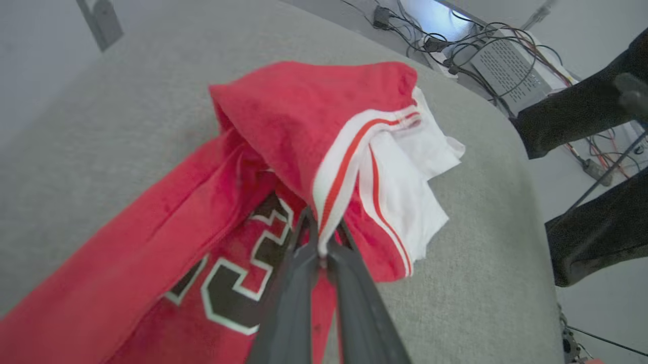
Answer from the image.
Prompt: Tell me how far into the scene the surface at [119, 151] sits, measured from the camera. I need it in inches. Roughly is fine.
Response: approx. 7 inches

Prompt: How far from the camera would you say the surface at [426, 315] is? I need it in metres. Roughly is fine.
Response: approx. 0.18 metres

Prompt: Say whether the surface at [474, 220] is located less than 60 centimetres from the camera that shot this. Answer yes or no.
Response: yes

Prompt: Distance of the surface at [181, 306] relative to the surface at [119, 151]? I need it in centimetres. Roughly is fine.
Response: approx. 12 centimetres

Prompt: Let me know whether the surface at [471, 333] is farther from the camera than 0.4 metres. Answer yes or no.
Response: no

